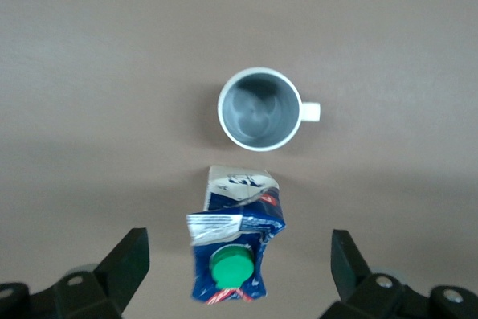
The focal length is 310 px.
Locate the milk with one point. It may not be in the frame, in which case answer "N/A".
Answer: x=234, y=250
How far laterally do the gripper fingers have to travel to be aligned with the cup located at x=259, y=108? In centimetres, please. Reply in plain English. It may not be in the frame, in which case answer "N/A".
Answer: From here, 0.9 cm right.
